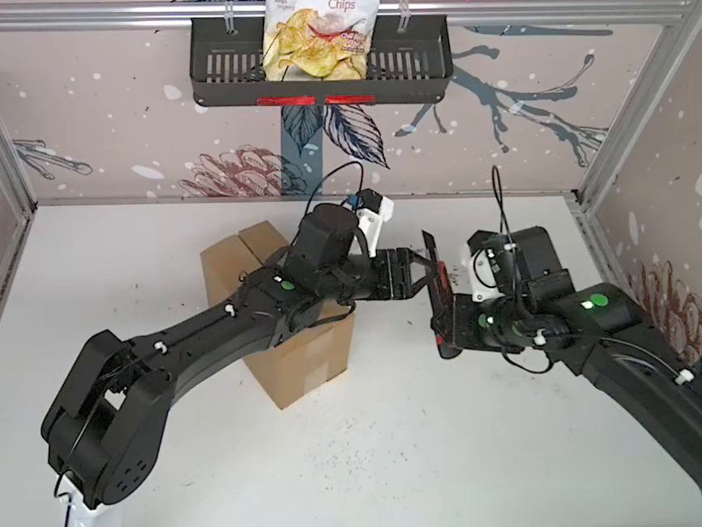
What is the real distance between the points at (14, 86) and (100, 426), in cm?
80.5
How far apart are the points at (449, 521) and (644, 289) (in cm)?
60.9
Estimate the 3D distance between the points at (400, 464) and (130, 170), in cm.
77.3
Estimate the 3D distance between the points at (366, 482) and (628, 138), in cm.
82.7
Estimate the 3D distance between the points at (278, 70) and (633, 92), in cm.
66.8
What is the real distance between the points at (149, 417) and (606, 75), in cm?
101.3
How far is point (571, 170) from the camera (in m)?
1.221
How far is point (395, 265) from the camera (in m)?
0.758
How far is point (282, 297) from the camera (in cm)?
66.3
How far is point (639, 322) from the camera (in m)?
0.535
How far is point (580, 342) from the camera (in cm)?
53.7
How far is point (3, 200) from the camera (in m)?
1.225
